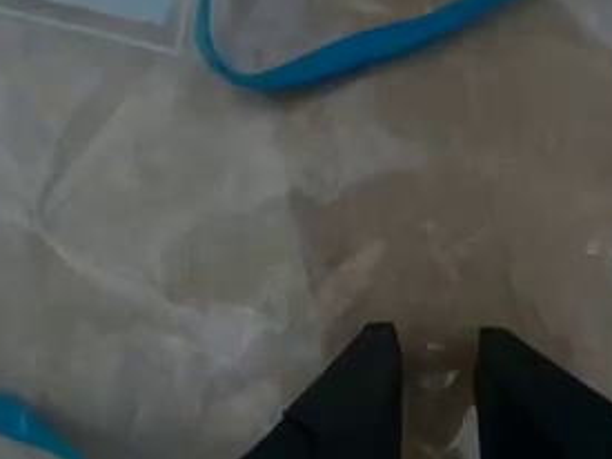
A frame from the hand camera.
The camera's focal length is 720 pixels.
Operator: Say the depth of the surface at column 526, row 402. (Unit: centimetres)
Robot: 7.6 cm.
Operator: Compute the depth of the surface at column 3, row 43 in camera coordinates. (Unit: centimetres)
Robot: 12.5 cm.
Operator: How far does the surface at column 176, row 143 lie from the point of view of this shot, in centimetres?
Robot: 11.9 cm.
